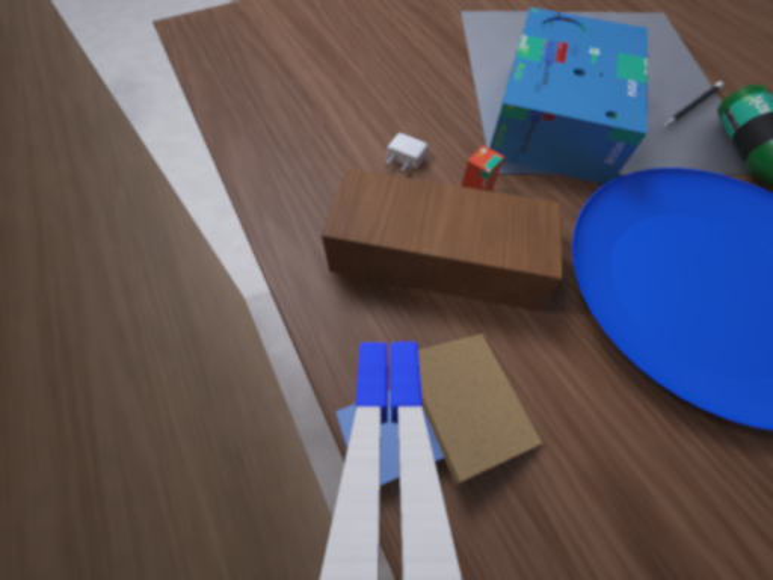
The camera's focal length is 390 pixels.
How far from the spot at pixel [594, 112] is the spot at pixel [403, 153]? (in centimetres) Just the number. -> 19.4
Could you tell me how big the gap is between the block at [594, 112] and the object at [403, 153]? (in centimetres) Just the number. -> 7.0
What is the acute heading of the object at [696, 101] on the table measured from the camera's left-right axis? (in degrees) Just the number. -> 39
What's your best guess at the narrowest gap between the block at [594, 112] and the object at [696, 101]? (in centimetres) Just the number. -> 5.6
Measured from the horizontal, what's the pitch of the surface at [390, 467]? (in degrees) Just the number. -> 0
